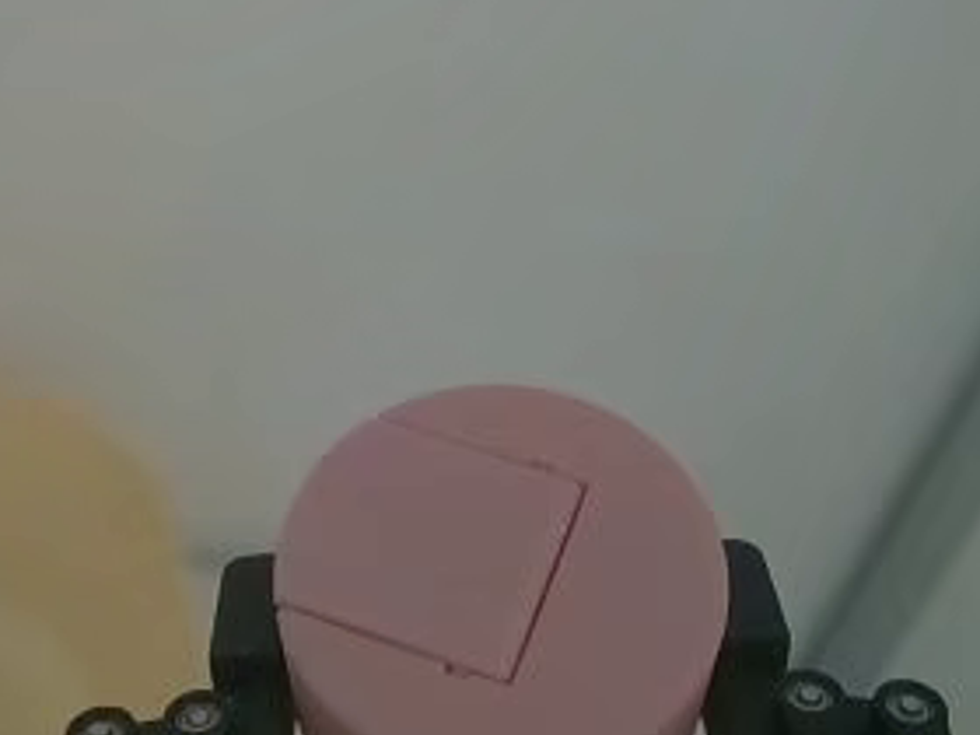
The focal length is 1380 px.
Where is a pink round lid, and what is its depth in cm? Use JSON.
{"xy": [498, 561], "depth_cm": 15.8}
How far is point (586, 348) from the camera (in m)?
0.45
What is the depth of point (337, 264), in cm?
40.5
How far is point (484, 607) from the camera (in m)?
0.15
